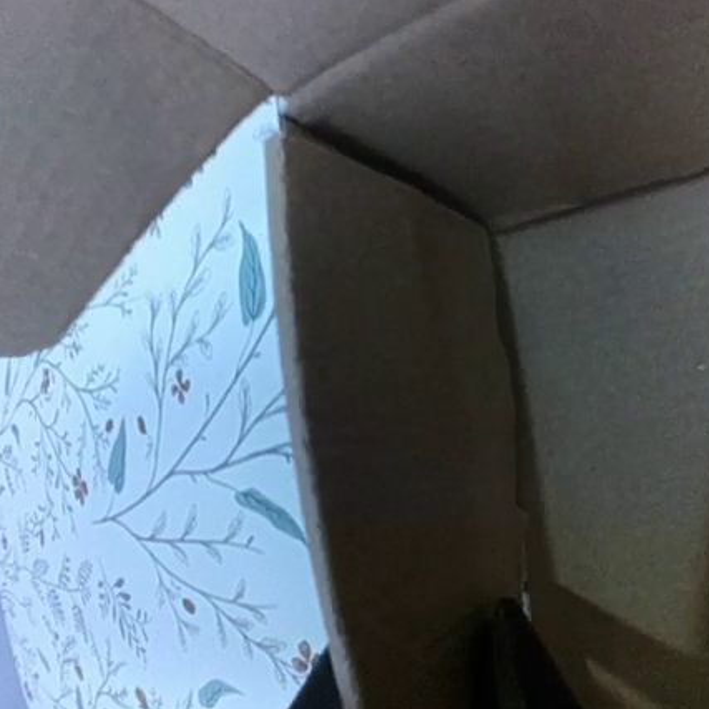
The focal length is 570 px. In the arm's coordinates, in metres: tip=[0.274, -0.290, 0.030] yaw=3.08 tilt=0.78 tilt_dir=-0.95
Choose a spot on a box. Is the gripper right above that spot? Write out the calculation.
Box: at (621, 226)
Spot straight below the gripper: (486, 597)
Error right in the image ≈ 0.031 m
Error up in the image ≈ 0.074 m
Image right, in the arm's axes = (cos(yaw), sin(yaw)) = (cos(3.08), sin(3.08)) = (-0.998, 0.062)
Image up, in the arm's axes = (-sin(yaw), cos(yaw)) = (-0.062, -0.998)
Move = error right × image right + error up × image up = 0.031 × (-0.998, 0.062) + 0.074 × (-0.062, -0.998) = (-0.036, -0.072) m
New position = tip + move = (0.274, -0.290) + (-0.036, -0.072) = (0.238, -0.362) m
Length of the move = √((-0.036)² + (-0.072)²) = 0.080 m
Lined up (within 0.02 m)? 0.080 ≥ 0.02, so no
